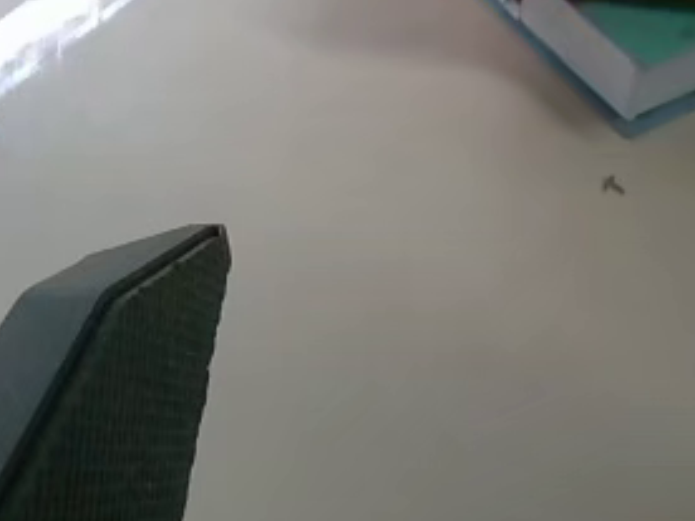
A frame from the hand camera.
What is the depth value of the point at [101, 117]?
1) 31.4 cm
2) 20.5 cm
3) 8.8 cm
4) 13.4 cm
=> 1)
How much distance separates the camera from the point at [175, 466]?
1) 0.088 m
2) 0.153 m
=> 1)
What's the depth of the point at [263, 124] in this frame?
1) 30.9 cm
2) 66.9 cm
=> 1)
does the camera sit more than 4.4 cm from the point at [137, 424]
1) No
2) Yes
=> 2)
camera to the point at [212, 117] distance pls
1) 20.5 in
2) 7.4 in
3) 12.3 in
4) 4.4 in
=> 3)
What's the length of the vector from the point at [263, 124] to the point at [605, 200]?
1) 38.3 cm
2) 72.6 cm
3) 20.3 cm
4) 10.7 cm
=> 4)
